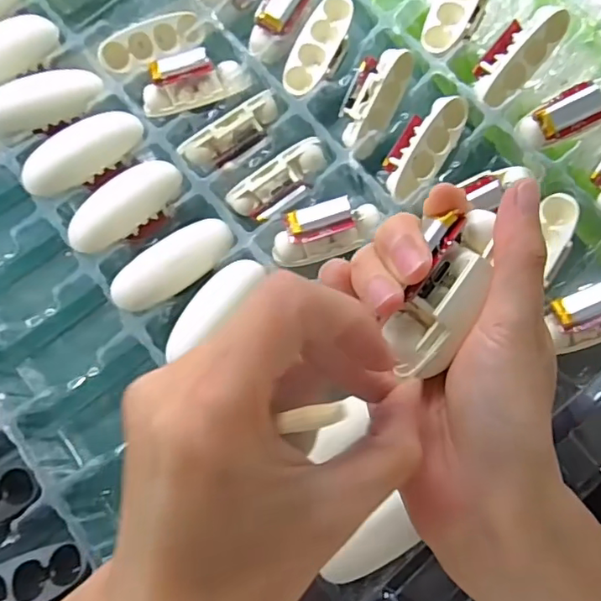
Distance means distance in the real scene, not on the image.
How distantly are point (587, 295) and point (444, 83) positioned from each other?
0.447ft

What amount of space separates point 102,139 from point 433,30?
0.20 meters

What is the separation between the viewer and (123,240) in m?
0.32

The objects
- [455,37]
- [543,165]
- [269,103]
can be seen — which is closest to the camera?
[543,165]

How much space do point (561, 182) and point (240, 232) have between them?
17.1 cm

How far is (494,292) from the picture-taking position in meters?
0.17

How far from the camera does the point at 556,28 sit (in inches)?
10.38

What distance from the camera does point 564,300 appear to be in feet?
0.80

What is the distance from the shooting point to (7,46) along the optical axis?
1.144 ft

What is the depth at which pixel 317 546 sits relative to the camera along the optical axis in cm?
15.0

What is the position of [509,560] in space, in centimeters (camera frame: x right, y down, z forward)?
(6.8, 8.2, 16.7)

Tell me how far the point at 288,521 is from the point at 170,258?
18.5 centimetres

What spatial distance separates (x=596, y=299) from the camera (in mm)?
237

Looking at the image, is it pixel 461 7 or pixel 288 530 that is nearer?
pixel 288 530

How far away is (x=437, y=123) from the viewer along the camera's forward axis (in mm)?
282

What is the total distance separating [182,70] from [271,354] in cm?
25.9

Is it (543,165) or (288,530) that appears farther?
(543,165)

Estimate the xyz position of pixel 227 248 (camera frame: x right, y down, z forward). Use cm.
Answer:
(-3.5, -3.0, 30.3)

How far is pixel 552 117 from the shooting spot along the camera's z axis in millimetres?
254

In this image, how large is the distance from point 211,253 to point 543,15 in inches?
8.57

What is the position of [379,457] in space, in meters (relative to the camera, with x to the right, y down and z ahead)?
(0.024, 0.043, 0.152)

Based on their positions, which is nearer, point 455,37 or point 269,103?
point 455,37

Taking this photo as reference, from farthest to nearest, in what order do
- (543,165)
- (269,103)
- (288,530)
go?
(269,103) > (543,165) > (288,530)
